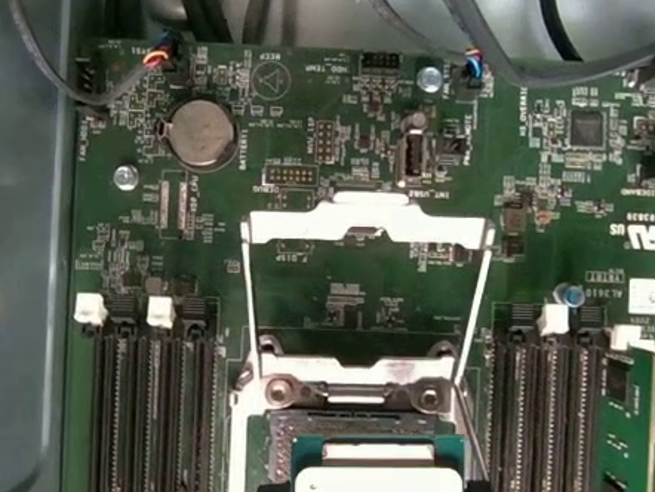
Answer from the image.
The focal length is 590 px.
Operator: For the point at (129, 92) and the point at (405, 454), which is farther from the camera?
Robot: the point at (129, 92)
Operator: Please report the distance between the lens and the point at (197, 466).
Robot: 182 millimeters
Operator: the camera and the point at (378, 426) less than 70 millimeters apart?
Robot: no
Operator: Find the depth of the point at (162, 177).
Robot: 187 millimeters
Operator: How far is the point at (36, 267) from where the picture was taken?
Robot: 169 millimeters
